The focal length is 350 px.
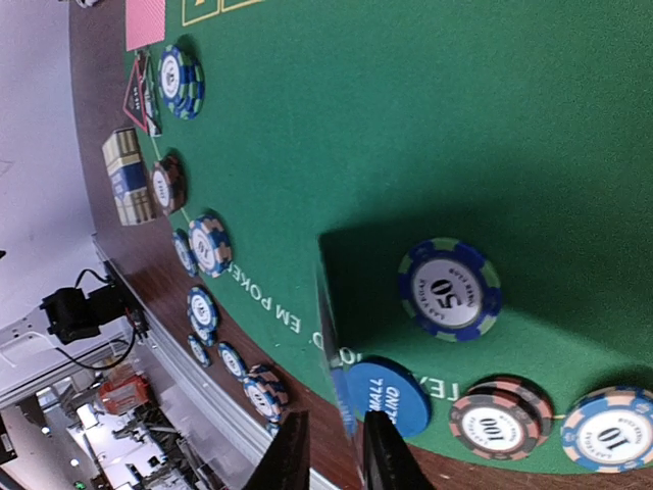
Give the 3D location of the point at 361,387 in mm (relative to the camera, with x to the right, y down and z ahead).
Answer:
(15, 73, 164)

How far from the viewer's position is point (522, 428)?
0.104m

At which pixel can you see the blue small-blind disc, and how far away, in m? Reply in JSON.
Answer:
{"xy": [386, 398], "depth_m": 0.154}

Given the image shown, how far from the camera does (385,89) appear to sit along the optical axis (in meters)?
0.106

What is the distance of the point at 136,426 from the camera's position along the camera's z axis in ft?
9.519

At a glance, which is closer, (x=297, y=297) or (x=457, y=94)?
(x=457, y=94)

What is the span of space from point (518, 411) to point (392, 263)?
7.6cm

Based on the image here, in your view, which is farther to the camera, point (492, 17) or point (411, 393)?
point (411, 393)

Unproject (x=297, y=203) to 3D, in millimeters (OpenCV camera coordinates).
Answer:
(-15, -17, 154)

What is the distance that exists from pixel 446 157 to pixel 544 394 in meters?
0.092

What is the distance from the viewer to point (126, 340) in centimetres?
76.2

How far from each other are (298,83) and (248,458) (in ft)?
1.463

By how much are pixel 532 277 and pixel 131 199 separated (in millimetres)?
311

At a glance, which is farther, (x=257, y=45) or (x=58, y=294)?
(x=58, y=294)

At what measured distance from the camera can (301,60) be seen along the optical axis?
12.4 centimetres

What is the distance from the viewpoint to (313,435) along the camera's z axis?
235 mm

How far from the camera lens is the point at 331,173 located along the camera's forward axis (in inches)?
5.32

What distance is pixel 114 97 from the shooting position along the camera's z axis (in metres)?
0.293
